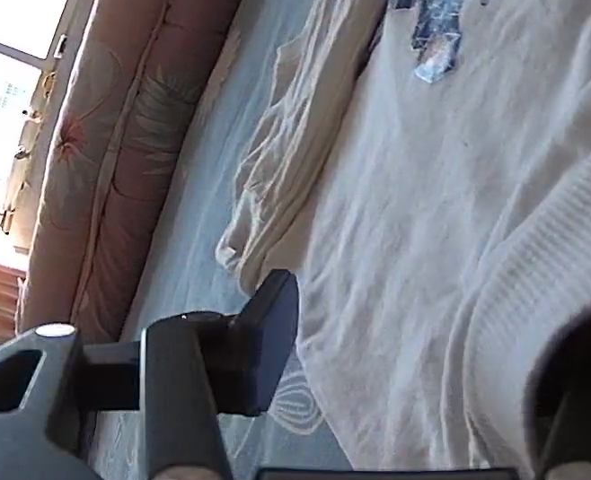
the spot at pixel column 189, row 24 depth from viewpoint:
100 centimetres
the spot at pixel column 404, row 215 depth from viewpoint:
27 centimetres
the spot at pixel column 374, row 446 depth from viewpoint:
23 centimetres
the spot at pixel column 391, row 412 depth from viewpoint:
23 centimetres
the spot at pixel column 170, row 301 depth from viewpoint:
73 centimetres
the spot at pixel column 399, row 423 depth from viewpoint:
23 centimetres
Euclidean the spot at pixel column 399, row 423–the spot at pixel column 170, row 301:
53 centimetres
viewer distance to the spot at pixel column 356, row 449:
25 centimetres
